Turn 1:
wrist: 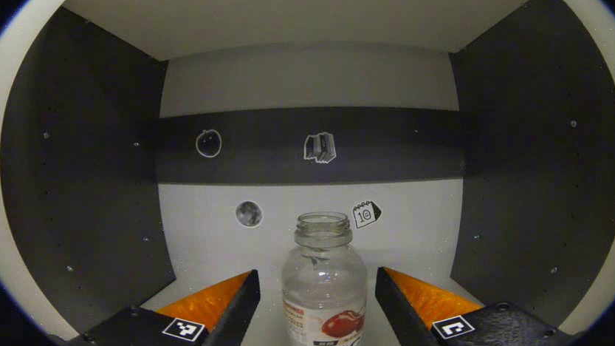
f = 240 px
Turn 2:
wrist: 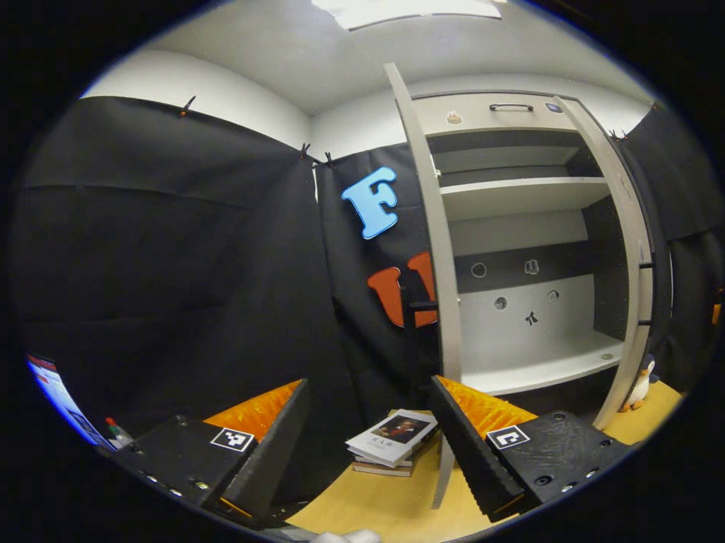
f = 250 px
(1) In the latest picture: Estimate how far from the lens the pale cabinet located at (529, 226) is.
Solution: 55.6 cm.
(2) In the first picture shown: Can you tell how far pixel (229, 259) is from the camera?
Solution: 33.2 cm.
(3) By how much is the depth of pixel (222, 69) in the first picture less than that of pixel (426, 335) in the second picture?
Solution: 69.8 cm.
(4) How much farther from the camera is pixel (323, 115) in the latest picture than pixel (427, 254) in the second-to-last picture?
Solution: 131.5 cm.
